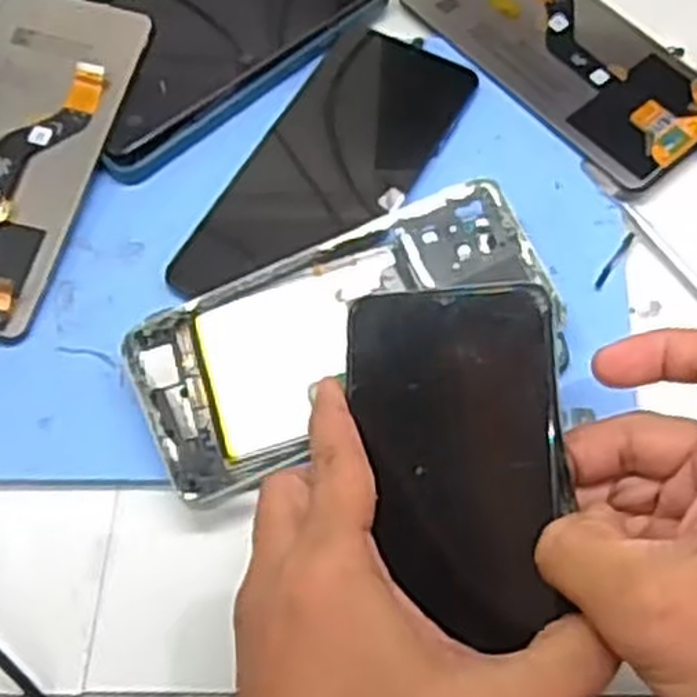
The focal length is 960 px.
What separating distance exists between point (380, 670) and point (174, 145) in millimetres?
274

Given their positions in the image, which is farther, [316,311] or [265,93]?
[265,93]

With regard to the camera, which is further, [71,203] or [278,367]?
[71,203]

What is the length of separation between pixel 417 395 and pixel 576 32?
0.226 m

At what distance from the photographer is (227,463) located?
14.78 inches

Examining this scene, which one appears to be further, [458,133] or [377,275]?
[458,133]

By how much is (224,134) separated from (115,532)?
0.596 ft

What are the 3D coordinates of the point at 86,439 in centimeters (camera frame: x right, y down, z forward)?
(-10.2, 3.6, 40.2)

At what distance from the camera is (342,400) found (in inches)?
13.30

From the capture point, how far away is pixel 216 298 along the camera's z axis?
0.393 m

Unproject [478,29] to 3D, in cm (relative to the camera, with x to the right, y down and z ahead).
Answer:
(6.4, -15.7, 46.3)

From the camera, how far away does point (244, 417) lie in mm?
383

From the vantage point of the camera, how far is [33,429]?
1.324 ft

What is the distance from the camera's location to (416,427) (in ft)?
1.089

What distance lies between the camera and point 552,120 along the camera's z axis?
17.02 inches

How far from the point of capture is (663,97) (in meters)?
0.427

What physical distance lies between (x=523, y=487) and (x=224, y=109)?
0.773ft

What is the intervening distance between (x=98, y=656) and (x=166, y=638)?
2.5cm

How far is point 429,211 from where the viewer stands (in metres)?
0.393

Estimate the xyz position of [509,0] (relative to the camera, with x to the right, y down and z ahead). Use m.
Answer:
(0.081, -0.174, 0.466)

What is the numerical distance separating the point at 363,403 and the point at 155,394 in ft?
0.293
